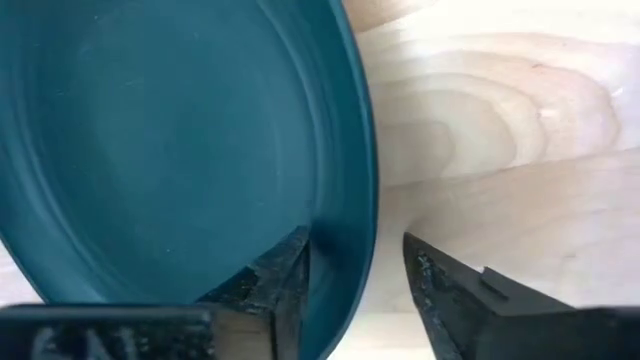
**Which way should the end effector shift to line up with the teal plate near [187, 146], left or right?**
left

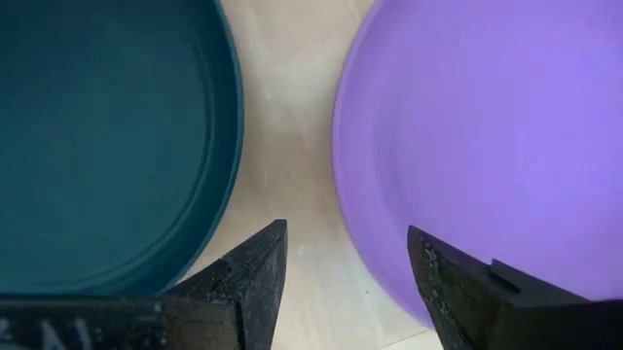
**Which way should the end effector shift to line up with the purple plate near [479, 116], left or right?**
right

